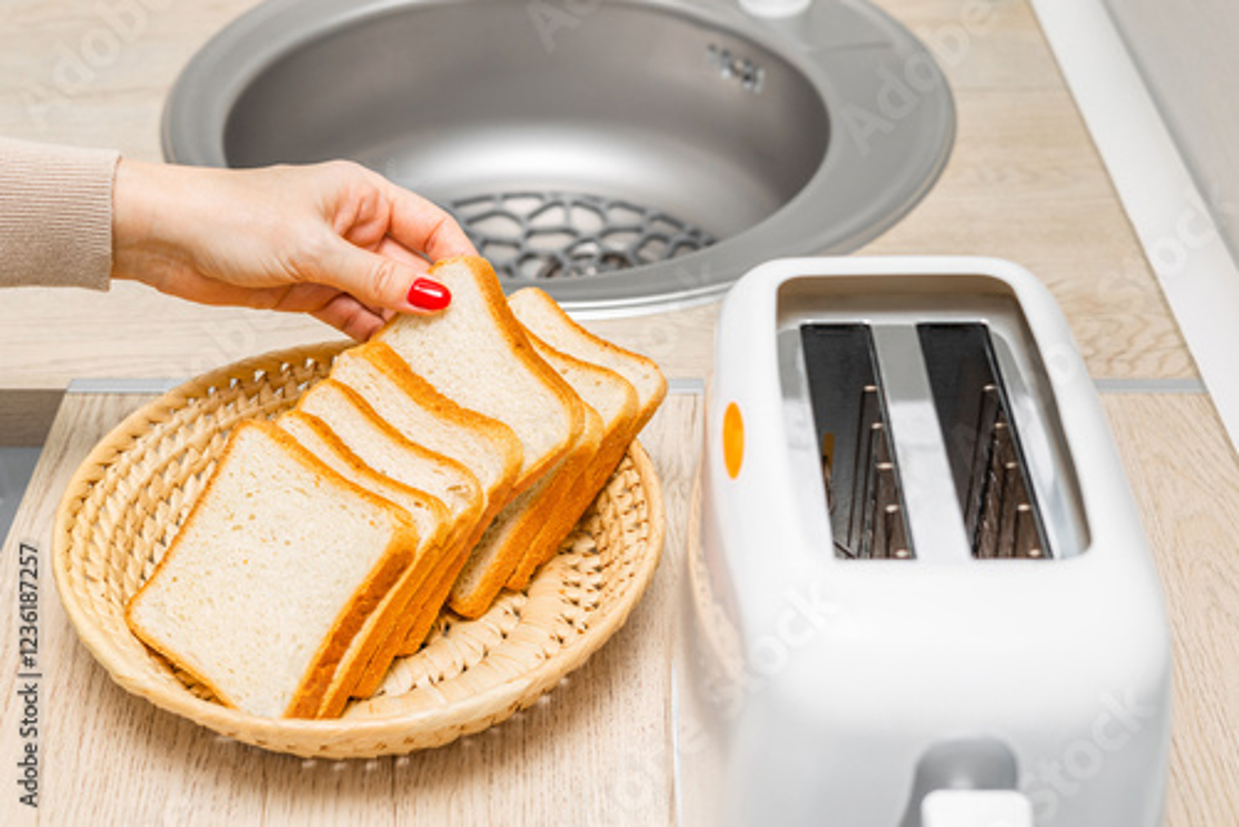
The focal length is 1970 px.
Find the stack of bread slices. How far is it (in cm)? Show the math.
Pixel: (395, 496)
Edges: (177, 664), (608, 342)
Size in the image = √((608 − 177)² + (664 − 342)²) = 538 px
True size ≈ 21.4 cm
Distance = focal length × true size / size in the image = 1970 × 21.4 / 538 = 78.4 cm
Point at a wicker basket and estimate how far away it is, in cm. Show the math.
Pixel: (420, 682)
Edges: (58, 518), (608, 637)
Size in the image = √((608 − 58)² + (637 − 518)²) = 563 px
True size ≈ 22.4 cm
Distance = focal length × true size / size in the image = 1970 × 22.4 / 563 = 78.4 cm
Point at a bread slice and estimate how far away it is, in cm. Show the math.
Pixel: (499, 392)
Edges: (464, 256), (514, 570)
Size in the image = √((514 − 464)² + (570 − 256)²) = 318 px
True size ≈ 13.4 cm
Distance = focal length × true size / size in the image = 1970 × 13.4 / 318 = 83.0 cm
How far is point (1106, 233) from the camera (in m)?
1.01
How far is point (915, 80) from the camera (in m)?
1.14
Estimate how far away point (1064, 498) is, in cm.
64.1
